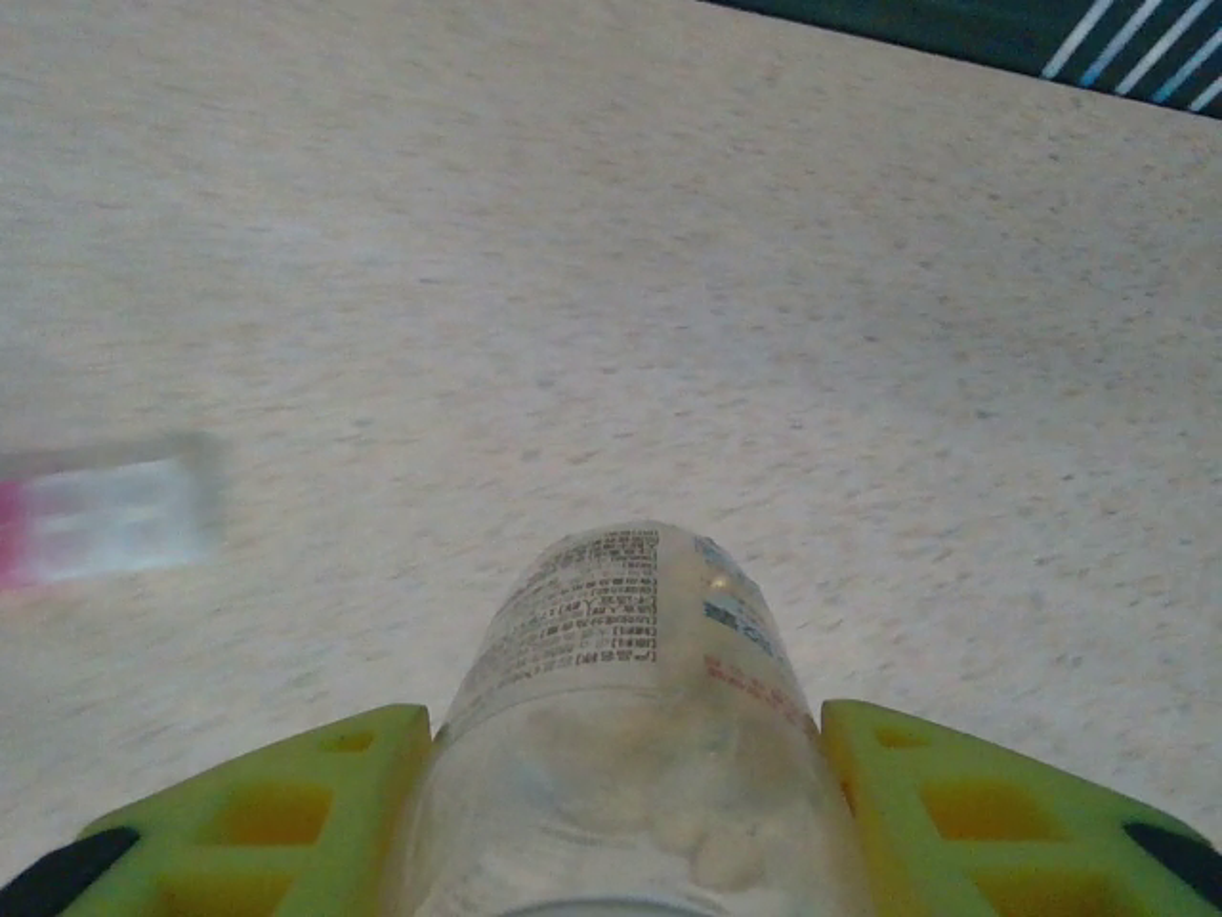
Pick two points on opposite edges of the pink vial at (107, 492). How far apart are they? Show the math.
Actual span ≈ 5.5 cm
Edge pixels: (102, 445), (117, 574)
Apparent span = √((117 - 102)² + (574 - 445)²) = 130 px
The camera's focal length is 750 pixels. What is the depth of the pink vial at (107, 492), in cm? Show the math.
Distance from the camera = focal length × actual span / apparent span = 750 × 5.5 / 130 = 31.7 cm
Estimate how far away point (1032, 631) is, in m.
0.30
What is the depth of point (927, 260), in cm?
34.0
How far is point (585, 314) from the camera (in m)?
0.33
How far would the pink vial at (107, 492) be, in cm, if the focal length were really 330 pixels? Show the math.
Distance from the camera = focal length × actual span / apparent span = 330 × 5.5 / 130 = 14.0 cm
